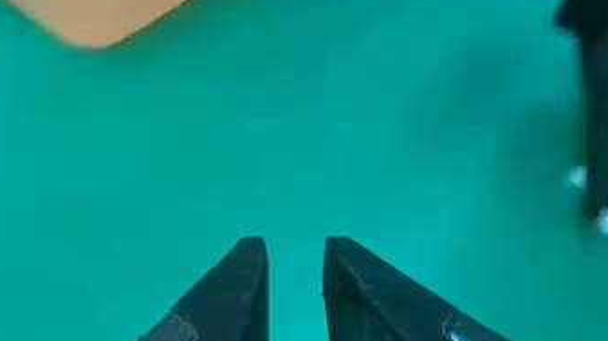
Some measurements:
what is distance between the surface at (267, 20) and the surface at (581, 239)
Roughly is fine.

173 mm

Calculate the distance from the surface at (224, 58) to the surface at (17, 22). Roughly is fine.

116 mm

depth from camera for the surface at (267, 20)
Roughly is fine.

298 mm

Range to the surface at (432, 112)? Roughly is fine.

261 mm

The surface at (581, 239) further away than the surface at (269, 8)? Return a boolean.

false

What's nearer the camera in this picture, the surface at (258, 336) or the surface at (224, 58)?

the surface at (258, 336)

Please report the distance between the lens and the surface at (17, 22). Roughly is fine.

292 mm

